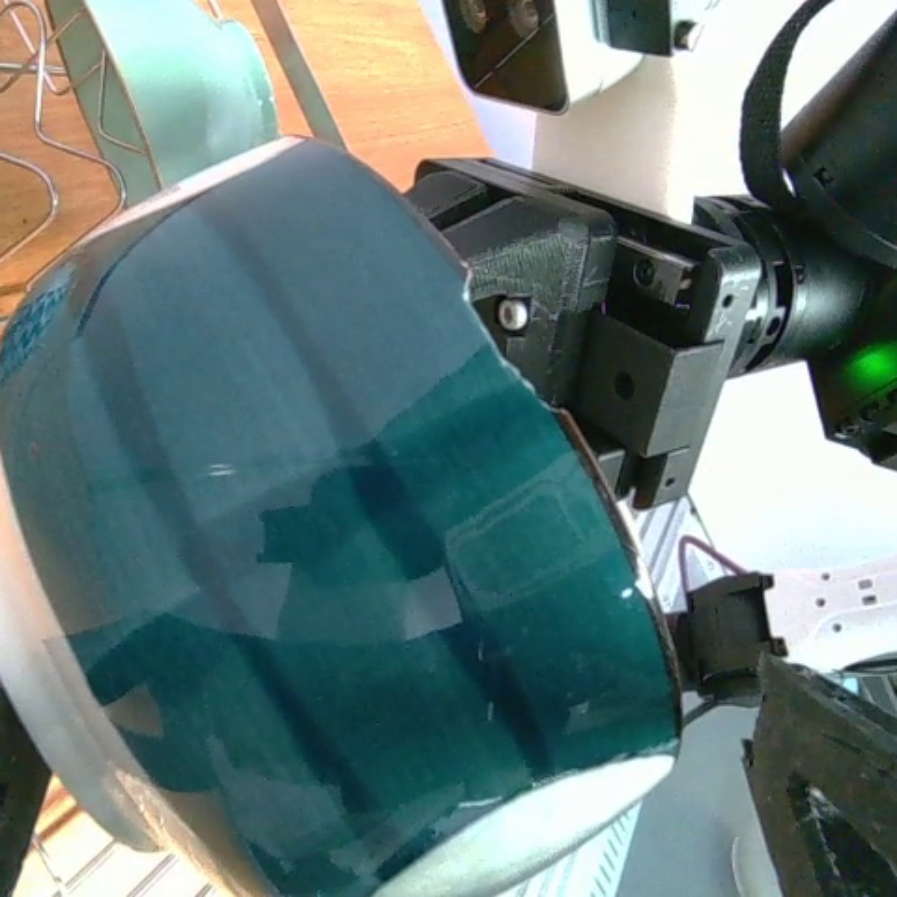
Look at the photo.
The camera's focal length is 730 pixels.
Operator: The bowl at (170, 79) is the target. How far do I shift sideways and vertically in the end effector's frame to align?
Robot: The gripper should go 8.0 cm left and 7.5 cm up.
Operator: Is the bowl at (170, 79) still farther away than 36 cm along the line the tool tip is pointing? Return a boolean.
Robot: False
